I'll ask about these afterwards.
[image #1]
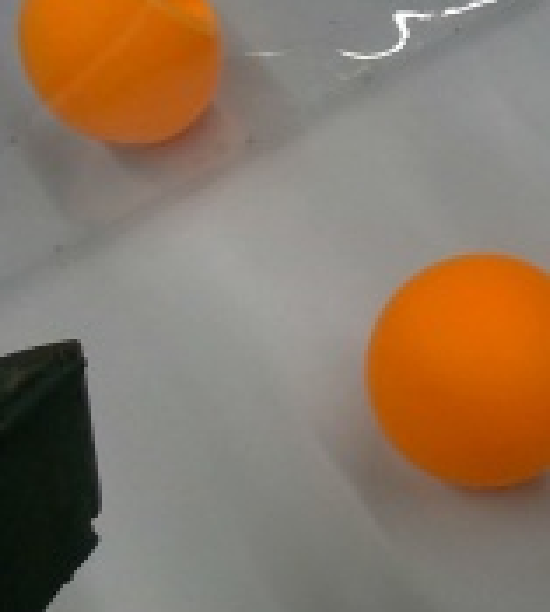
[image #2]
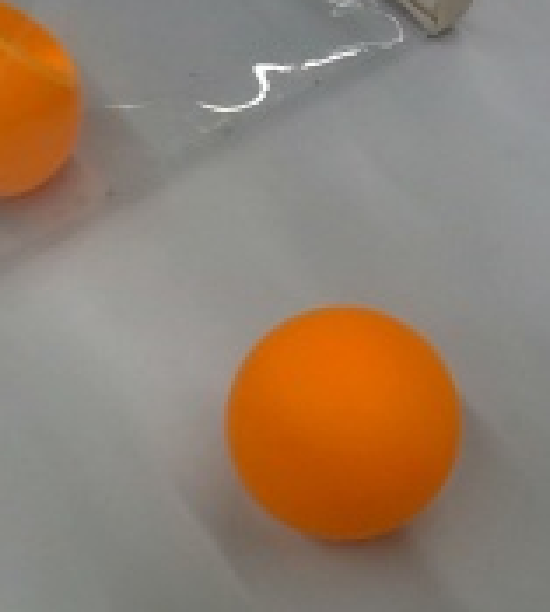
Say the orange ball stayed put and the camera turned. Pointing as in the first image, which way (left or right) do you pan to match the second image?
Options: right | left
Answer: right
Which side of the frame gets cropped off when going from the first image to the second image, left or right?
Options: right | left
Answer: left
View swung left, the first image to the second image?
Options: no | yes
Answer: no
